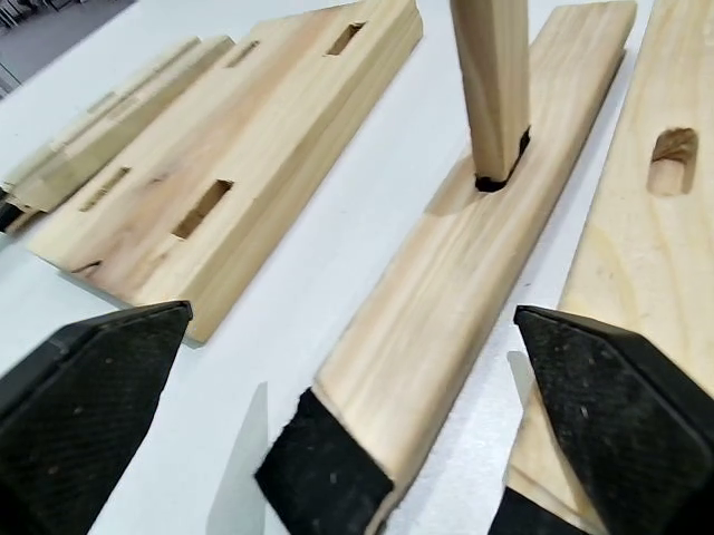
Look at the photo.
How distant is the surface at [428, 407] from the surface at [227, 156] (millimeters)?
About 158 millimetres.
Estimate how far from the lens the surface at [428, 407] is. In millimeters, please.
About 87 millimetres.
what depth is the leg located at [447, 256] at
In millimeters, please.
About 108 millimetres.
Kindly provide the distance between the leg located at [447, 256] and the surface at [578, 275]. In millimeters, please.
About 38 millimetres.
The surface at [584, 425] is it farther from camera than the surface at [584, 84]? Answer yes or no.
No.
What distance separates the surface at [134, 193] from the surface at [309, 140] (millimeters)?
About 104 millimetres.
